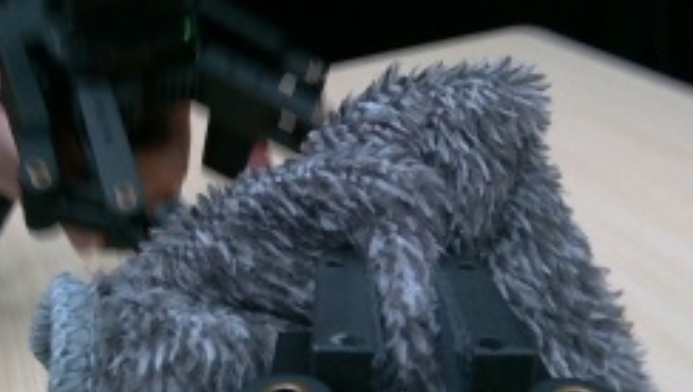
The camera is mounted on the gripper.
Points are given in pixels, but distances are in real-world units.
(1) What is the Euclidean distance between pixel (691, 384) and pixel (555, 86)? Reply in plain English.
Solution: In the real scene, pixel (691, 384) and pixel (555, 86) are separated by 35.9 cm, point to point.
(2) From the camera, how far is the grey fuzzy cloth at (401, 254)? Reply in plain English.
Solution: The grey fuzzy cloth at (401, 254) is at a depth of 9.3 cm.
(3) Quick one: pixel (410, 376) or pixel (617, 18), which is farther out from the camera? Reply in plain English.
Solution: Looking at pixel (617, 18) and pixel (410, 376), the one further back is pixel (617, 18).
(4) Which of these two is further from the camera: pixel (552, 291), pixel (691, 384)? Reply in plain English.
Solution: Checking pixel (552, 291) against pixel (691, 384), the farther from the camera turns out to be pixel (691, 384).
